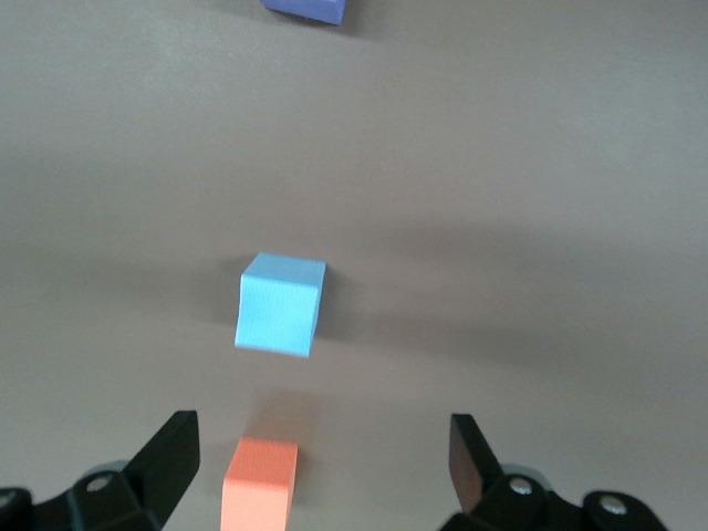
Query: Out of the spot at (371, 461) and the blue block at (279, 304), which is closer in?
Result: Going with the blue block at (279, 304).
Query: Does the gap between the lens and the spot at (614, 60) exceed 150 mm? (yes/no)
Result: yes
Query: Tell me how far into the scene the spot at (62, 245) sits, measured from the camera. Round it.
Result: Somewhere near 38 cm.
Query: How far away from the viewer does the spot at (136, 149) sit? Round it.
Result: 35 cm or so.
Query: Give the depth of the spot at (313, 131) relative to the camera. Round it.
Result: That's 35 cm.
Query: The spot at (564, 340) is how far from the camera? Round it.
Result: Roughly 40 cm from the viewpoint.
